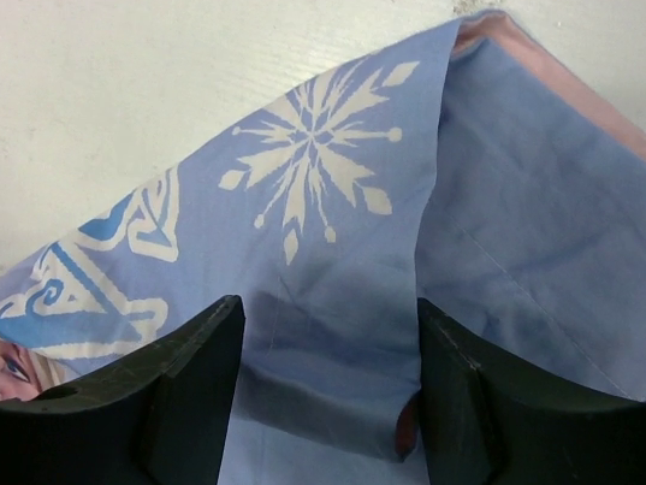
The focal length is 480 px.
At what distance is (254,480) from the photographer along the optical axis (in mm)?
166

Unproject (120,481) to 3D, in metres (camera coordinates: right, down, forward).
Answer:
(-0.028, 0.034, 0.066)

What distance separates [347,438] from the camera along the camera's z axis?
0.130 m

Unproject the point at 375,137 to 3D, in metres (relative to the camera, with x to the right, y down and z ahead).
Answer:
(0.016, -0.032, 0.145)

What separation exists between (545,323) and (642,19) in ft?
0.314

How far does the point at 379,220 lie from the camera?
0.470ft

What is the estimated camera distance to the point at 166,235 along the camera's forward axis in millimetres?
178

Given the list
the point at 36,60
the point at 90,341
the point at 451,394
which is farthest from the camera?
the point at 36,60

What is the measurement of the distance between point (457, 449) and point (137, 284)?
13.4 centimetres

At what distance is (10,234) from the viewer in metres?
0.229

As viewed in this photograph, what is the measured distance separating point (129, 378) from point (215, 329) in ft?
0.116

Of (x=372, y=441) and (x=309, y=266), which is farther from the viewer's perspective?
(x=309, y=266)

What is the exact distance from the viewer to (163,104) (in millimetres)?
193

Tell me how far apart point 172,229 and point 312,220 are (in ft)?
0.195

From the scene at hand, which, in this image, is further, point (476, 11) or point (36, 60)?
point (36, 60)

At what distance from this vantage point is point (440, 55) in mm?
142

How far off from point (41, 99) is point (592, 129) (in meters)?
0.224

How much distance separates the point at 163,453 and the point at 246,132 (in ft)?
0.379

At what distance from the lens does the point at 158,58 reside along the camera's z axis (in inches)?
7.55

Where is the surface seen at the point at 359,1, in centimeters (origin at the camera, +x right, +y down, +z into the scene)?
(1.3, -8.3, 16.3)

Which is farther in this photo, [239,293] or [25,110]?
[25,110]

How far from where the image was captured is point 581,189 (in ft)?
0.485

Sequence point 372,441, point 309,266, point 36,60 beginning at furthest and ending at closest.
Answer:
point 36,60 → point 309,266 → point 372,441
